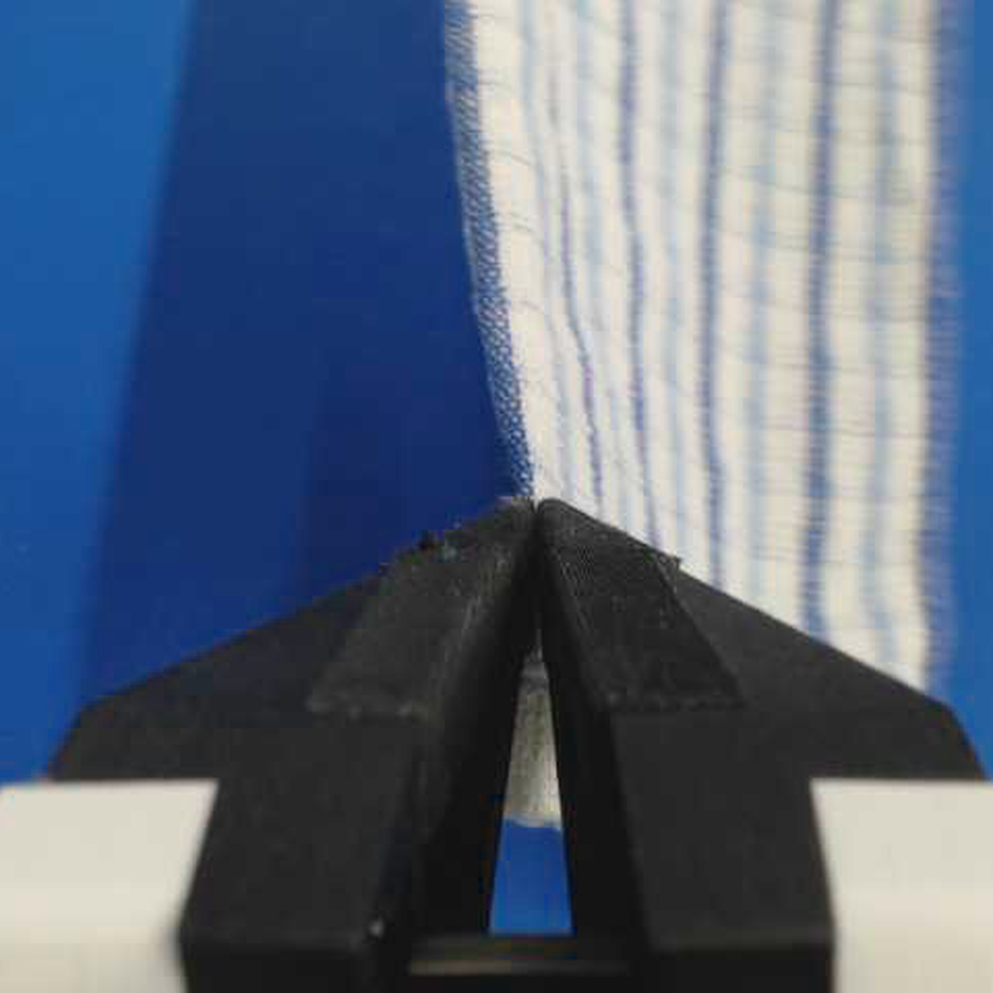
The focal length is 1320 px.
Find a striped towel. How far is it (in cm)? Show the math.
Pixel: (702, 181)
Opposite edges: (487, 343), (950, 343)
Span in pixels = 950 − 487 = 463 px
Physical span ≈ 9.8 cm
Distance = focal length × physical span / span in pixels = 1320 × 9.8 / 463 = 27.9 cm
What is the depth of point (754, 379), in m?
0.26
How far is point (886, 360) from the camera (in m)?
0.27
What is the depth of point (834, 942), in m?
0.07
